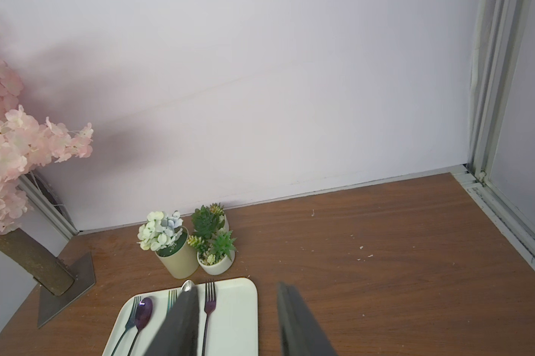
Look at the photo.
Viewed through the wrist-mounted camera, the white tray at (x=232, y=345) is displaced vertically from the gripper's boresight by 37 centimeters down.
The gripper's remaining advance to be level with the white tray is 19 centimeters.
